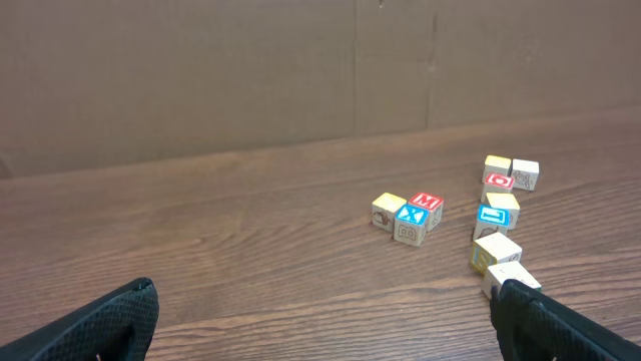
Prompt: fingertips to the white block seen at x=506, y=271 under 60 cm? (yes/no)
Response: Yes.

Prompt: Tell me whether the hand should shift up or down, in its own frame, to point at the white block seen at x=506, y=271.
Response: Down.

